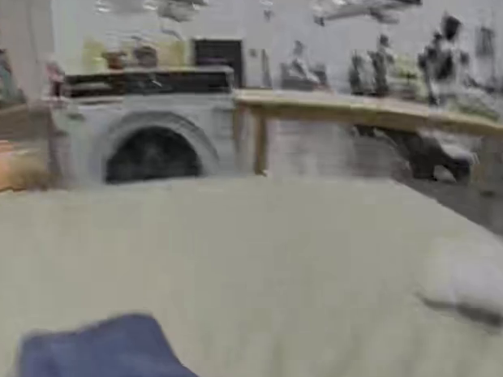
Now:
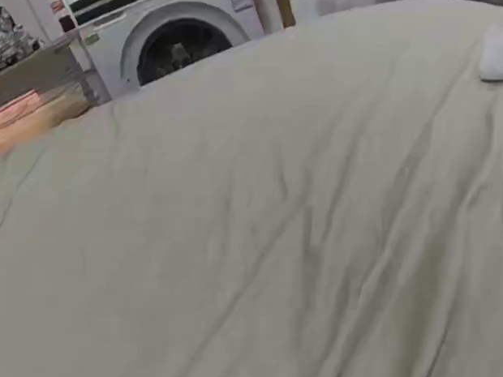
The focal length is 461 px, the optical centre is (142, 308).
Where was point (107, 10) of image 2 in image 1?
[99, 95]
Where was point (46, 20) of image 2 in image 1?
[40, 75]
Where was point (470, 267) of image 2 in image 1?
out of view
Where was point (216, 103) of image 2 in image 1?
[169, 237]
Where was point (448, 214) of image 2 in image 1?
out of view
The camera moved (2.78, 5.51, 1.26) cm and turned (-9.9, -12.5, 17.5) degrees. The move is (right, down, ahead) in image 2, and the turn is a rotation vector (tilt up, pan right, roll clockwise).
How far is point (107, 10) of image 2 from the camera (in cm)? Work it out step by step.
In image 1: (99, 95)
Lens distortion: too large to triangulate
Depth ≈ 133.0 cm
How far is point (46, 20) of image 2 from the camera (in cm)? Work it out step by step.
In image 1: (40, 75)
Lens distortion: too large to triangulate
Depth ≈ 536.6 cm
